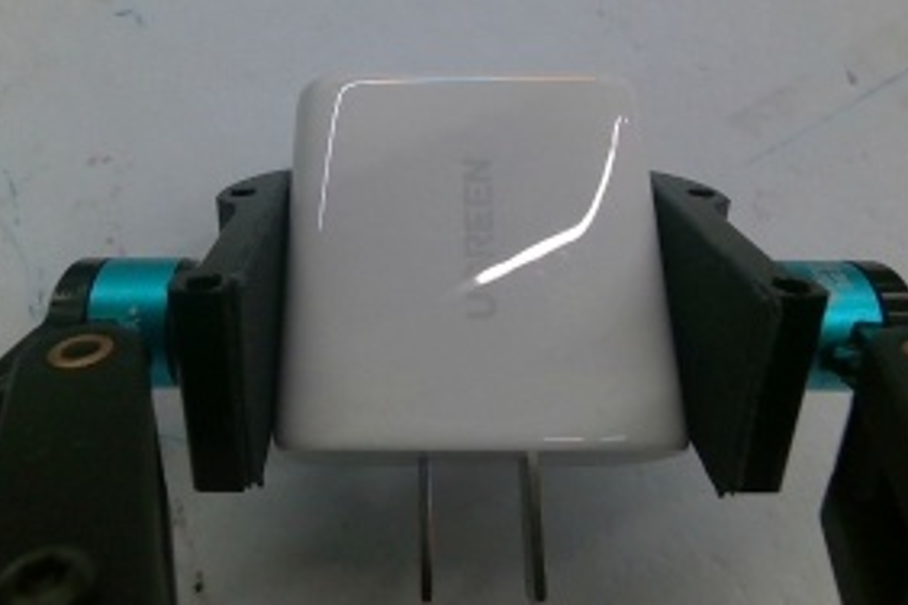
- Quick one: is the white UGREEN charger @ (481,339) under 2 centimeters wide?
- no
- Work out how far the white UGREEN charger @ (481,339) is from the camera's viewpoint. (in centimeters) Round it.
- About 8 centimeters from the camera.
